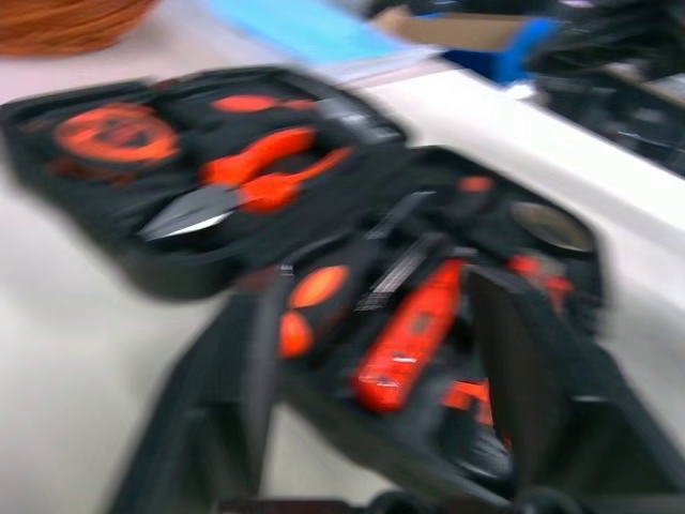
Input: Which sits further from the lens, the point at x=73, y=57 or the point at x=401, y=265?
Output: the point at x=73, y=57
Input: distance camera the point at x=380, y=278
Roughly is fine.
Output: 19 centimetres
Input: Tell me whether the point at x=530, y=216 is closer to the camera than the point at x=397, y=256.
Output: no
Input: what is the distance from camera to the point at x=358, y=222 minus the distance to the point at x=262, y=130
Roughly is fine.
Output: -3 centimetres
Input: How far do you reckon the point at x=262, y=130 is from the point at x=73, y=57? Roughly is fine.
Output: 16 centimetres
